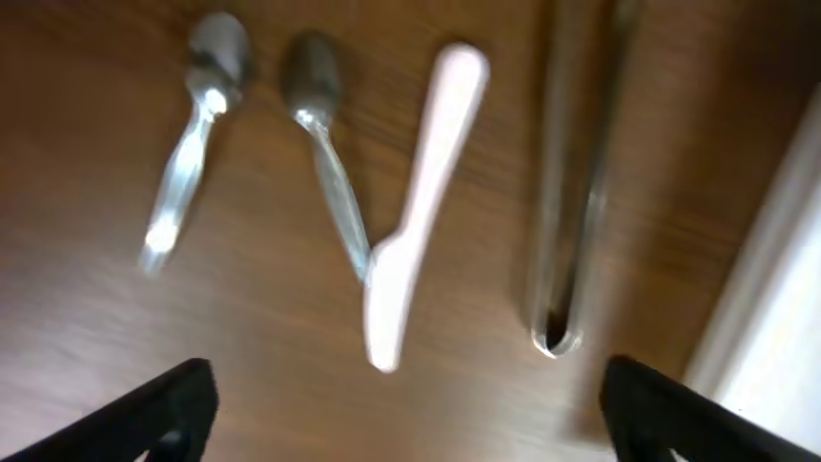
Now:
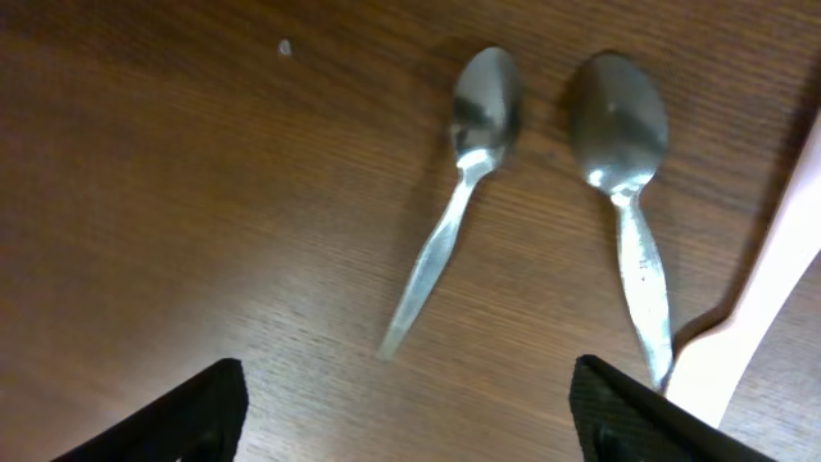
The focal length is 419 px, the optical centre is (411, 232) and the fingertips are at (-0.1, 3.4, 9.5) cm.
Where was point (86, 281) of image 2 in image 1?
out of view
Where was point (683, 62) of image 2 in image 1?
[357, 44]
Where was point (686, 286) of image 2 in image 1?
[372, 204]
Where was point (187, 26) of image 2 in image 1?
out of view
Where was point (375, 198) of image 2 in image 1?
[136, 128]
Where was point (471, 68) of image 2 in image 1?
[205, 24]
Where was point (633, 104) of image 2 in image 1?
[318, 65]
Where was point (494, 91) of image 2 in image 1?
[226, 46]
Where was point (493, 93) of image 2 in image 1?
[225, 46]
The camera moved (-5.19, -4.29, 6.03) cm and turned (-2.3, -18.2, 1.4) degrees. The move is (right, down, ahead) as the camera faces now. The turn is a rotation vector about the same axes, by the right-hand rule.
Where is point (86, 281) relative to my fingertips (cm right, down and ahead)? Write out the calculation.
Match in image 1: out of view, so can't triangulate
Estimated depth ≈ 22.7 cm
Right of the camera ≈ -17.9 cm
Down from the camera ≈ 2.7 cm
Offset = (right, down, depth) - fingertips = (-17.9, 2.7, 22.7) - (-0.1, 3.4, 9.5) = (-17.8, -0.7, 13.2) cm
Between the fingers? no
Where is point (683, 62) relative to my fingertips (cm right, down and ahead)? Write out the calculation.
Match in image 1: (357, 44)
Lens distortion: small
With the camera's turn undone = (357, 44) rotated by (2.3, 18.2, -1.4) degrees = (487, 21)
Shift in x = 487 - 683 = -196 px
Pixels from centre = 487 - 411 = 76 px
Depth = (focal length × move right - pixels from centre × move ahead) / shift = (419 × (-5.19) - 76 × 6.03) / (-196) = (-2174.61 - 458.28) / (-196) = -2632.89 / (-196) = 13.4 cm
Right of the camera = (x - centre x) × depth / focal length = (683 - 411) × 13.4 / 419 = 8.7 cm
Down from the camera = (y - centre y) × depth / focal length = (62 - 232) × 13.4 / 419 = -5.4 cm
Offset = (right, down, depth) - fingertips = (8.7, -5.4, 13.4) - (-0.1, 3.4, 9.5) = (8.8, -8.8, 3.9) cm
Between the fingers? no
